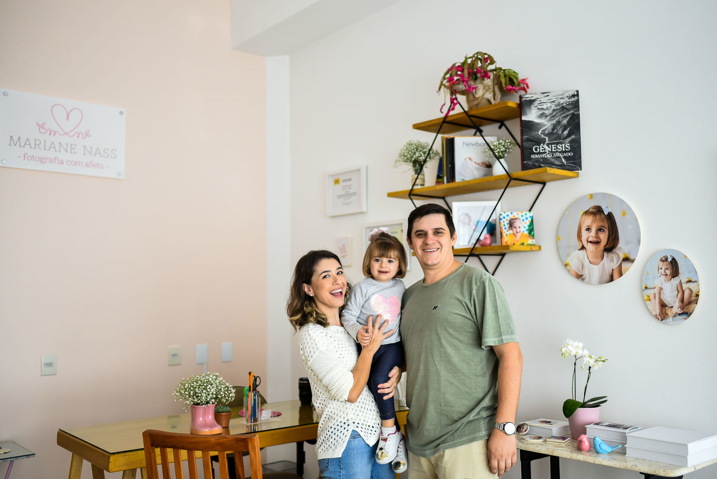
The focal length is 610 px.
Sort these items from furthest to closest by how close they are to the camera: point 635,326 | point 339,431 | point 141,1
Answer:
point 141,1 > point 635,326 > point 339,431

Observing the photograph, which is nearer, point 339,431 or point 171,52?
point 339,431

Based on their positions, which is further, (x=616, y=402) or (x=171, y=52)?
(x=171, y=52)

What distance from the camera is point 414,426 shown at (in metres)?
2.07

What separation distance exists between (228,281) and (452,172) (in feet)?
5.81

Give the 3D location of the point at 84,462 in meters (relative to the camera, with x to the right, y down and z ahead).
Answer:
(-1.49, 1.21, 3.29)

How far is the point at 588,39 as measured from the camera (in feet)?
8.37

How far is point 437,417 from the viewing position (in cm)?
198

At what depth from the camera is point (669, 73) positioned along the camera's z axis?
230cm

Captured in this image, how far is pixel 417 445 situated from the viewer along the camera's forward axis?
2.05 meters

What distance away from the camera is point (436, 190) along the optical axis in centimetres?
289

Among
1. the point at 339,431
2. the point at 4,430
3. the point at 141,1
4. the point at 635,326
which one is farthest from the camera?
the point at 141,1

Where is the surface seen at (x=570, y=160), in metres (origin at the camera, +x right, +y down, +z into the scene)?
(0.88, -0.33, 2.52)

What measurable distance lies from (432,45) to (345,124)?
0.78m

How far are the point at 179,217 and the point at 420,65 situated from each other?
1717mm

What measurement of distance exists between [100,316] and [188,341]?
0.55m

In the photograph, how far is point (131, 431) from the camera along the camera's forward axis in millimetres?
2479

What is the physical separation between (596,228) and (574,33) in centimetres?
85

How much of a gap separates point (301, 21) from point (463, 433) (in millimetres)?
2713

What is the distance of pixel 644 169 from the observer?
7.72ft

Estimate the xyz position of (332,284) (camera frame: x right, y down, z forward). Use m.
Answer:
(-0.09, 0.16, 2.12)

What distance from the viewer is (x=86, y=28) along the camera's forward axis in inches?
136
